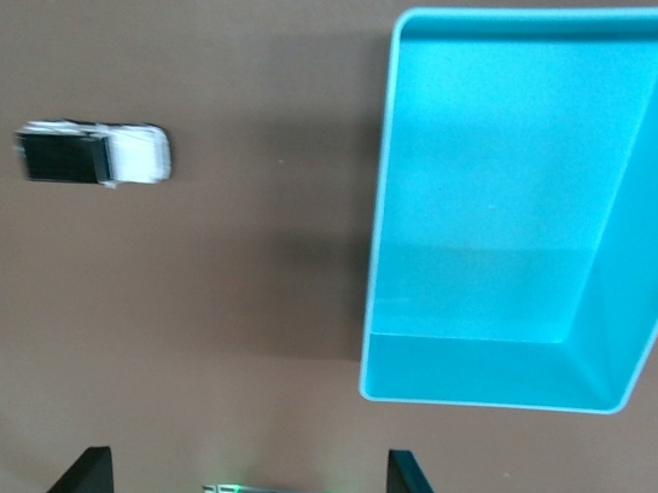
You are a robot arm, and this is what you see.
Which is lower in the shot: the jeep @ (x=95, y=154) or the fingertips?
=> The fingertips
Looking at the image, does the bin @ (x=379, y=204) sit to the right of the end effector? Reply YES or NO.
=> YES
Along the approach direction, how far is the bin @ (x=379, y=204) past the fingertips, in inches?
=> 8.0 inches
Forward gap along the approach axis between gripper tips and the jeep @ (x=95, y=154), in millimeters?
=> 232 millimeters
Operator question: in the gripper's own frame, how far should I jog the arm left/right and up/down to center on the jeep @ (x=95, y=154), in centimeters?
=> Left 14.0 centimeters, up 14.6 centimeters
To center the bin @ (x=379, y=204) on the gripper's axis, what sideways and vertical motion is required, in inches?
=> Right 3.3 inches, up 4.1 inches
